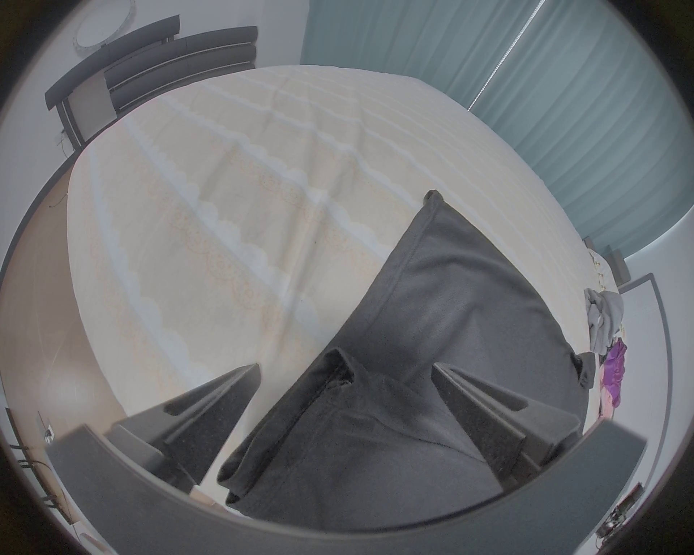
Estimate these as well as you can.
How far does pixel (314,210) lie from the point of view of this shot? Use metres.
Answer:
0.145
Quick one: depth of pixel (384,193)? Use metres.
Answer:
0.175
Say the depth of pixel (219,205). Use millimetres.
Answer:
125
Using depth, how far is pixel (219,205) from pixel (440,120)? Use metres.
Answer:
0.519
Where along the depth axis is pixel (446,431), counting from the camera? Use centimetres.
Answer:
10.2
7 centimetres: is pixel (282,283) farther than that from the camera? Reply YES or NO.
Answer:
YES.
